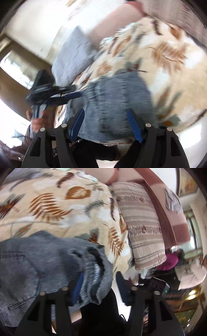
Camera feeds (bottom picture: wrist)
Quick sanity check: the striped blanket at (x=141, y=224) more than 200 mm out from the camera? yes
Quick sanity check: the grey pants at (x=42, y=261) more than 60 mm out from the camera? yes
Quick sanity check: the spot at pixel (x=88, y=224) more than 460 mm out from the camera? no
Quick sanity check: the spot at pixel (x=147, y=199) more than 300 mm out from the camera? yes
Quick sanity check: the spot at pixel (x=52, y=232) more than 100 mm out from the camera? yes
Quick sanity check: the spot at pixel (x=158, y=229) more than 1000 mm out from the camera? no
